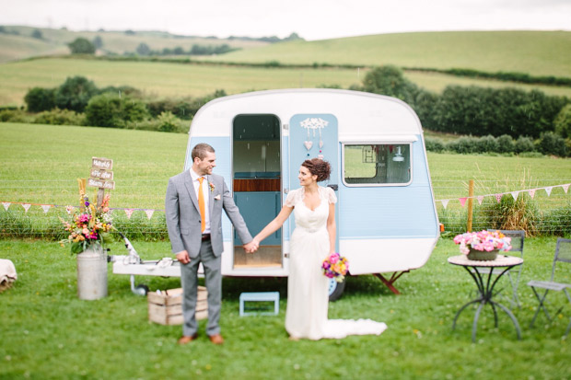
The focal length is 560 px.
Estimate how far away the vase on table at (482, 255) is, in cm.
567.2
